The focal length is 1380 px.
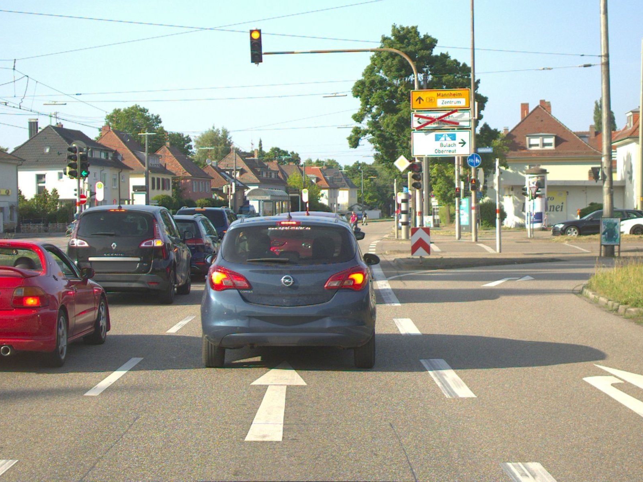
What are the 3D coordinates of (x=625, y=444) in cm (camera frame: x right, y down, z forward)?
(203, 135, 921)

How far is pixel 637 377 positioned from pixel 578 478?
5.22 metres

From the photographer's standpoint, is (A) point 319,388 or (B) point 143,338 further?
(B) point 143,338

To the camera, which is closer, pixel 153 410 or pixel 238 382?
pixel 153 410

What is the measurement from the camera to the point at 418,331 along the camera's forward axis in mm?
17518

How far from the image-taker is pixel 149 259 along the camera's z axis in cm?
2205

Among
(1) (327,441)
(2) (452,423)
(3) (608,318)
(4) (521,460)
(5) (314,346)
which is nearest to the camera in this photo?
(4) (521,460)

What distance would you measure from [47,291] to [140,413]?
2.71m

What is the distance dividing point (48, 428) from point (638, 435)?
4105mm

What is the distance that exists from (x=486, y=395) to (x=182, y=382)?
107 inches

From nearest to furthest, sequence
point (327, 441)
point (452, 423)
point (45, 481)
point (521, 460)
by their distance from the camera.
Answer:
point (45, 481) < point (521, 460) < point (327, 441) < point (452, 423)

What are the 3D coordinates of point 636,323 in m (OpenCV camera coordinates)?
(4.41, 1.14, 19.35)

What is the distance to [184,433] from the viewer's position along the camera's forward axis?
9.46m

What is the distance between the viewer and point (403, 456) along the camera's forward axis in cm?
855

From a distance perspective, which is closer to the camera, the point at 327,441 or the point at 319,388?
the point at 327,441

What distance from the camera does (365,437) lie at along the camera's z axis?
938cm

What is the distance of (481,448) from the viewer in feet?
29.6

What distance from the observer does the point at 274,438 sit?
362 inches

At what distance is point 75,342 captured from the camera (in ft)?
43.9

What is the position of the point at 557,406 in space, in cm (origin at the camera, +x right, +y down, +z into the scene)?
(187, 130, 1096)

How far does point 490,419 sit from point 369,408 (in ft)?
3.40

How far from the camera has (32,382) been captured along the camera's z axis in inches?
476

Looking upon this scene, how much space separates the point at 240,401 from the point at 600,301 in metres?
14.1
